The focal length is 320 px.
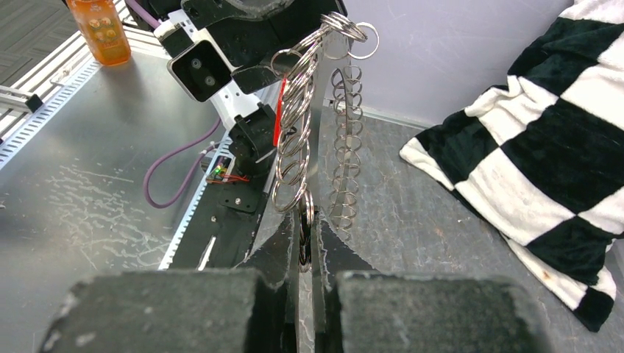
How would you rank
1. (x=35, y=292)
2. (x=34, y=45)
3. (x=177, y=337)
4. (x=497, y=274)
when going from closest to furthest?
(x=177, y=337) < (x=35, y=292) < (x=497, y=274) < (x=34, y=45)

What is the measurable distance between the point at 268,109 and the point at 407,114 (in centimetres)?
43.1

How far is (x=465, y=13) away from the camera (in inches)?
24.40

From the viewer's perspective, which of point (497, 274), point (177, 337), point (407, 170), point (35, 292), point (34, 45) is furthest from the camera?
point (34, 45)

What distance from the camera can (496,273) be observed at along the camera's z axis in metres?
0.58

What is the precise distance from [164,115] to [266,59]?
20.82 inches

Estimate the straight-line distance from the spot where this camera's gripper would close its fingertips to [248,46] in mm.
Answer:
160

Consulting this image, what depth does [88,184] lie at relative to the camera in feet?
1.85

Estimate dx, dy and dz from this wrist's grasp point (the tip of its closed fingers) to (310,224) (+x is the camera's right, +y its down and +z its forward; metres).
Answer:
(0.002, 0.001, -0.028)

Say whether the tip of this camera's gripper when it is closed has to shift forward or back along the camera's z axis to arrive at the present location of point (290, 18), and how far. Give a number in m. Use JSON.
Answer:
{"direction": "forward", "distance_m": 0.077}

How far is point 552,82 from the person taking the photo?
518 mm

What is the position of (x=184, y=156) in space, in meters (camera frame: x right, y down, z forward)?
(-0.248, -0.042, 0.624)

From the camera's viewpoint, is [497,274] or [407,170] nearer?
[497,274]

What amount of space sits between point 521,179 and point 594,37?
0.769 feet

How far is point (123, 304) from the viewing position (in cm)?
3.2

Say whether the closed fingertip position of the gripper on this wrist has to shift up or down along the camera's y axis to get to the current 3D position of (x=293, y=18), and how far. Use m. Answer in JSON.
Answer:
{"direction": "up", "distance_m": 0.131}

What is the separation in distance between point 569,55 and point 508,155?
7.03 inches

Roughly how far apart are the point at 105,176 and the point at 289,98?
555 millimetres

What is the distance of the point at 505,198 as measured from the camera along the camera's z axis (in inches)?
22.68

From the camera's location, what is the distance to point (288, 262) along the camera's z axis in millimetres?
84

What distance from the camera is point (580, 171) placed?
1.608 feet

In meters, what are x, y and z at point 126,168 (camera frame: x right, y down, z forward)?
(-0.345, -0.018, 0.591)

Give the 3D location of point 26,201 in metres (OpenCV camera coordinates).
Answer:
(-0.477, 0.041, 0.530)

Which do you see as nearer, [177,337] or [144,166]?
[177,337]

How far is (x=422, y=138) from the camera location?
2.354 ft

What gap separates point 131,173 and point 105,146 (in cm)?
8.6

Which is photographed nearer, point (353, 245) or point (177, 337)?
point (177, 337)
